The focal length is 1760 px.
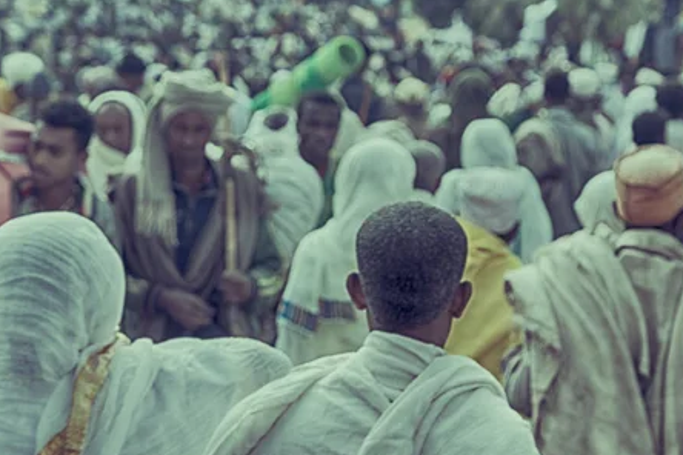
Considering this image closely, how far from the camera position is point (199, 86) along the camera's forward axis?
5978 millimetres

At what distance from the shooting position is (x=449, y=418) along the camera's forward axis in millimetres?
2561

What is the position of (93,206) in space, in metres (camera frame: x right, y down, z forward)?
(-0.82, -0.07, 5.86)

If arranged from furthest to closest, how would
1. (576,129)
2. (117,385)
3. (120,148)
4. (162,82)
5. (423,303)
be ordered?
(576,129) → (120,148) → (162,82) → (117,385) → (423,303)

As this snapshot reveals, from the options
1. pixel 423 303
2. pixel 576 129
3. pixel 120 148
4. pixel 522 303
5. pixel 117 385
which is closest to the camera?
pixel 423 303

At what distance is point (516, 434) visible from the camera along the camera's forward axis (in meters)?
2.56

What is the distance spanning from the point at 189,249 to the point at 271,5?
28.2m

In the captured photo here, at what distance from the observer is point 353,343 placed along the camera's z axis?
5.77 metres

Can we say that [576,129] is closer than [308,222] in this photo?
No

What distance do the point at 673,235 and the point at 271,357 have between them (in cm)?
166

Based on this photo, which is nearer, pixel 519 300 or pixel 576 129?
pixel 519 300

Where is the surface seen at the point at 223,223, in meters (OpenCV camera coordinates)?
(-0.39, -0.01, 5.89)

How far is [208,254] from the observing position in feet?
19.3

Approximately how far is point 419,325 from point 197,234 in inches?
129

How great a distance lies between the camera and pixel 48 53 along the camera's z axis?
860 inches

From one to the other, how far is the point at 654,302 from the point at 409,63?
18.0 metres

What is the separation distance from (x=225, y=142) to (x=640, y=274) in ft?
6.40

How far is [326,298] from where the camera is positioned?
5715mm

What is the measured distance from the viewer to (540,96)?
13293 mm

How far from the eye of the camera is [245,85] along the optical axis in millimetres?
14791

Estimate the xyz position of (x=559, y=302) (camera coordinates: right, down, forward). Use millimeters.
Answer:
(567, 194, 4569)

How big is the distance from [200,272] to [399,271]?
3278 mm

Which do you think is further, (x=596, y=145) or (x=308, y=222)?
(x=596, y=145)
